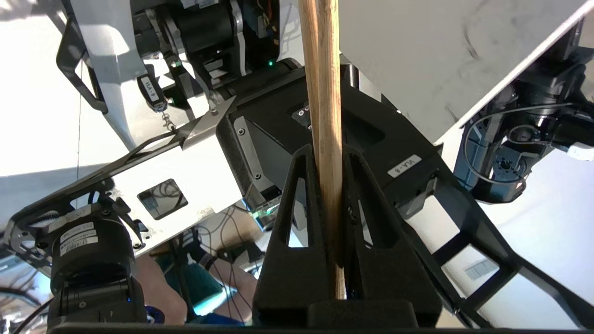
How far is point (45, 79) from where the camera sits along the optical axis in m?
0.761

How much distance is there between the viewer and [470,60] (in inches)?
6.79

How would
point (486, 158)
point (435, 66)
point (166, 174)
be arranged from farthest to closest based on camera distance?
point (486, 158) > point (166, 174) > point (435, 66)

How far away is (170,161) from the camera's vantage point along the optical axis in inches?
15.99

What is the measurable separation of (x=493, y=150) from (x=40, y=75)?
103.1 cm

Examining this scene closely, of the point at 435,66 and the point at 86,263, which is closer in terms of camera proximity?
the point at 435,66

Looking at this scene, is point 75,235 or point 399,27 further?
point 75,235

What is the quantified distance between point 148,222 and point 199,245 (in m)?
1.419

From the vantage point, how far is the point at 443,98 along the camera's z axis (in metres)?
0.187

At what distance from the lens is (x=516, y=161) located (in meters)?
0.503

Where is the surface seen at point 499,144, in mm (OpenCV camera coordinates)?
(346, -43, 508)

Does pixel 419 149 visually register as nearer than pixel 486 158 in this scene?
Yes

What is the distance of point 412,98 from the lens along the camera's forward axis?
201 mm

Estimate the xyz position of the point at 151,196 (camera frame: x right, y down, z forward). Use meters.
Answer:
(-0.202, 0.037, 0.421)

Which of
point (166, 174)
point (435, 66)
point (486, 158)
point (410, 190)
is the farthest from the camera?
point (486, 158)

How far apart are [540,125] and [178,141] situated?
1.739 ft

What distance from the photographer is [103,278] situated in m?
0.331

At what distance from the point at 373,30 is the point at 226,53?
23.55 inches

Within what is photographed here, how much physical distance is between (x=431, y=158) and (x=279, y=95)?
239 millimetres

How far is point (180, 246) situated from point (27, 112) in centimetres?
112.4

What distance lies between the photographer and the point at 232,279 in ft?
5.369

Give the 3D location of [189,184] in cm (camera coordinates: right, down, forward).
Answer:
(-15.5, 2.1, 43.8)

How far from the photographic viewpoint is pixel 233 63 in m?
0.743
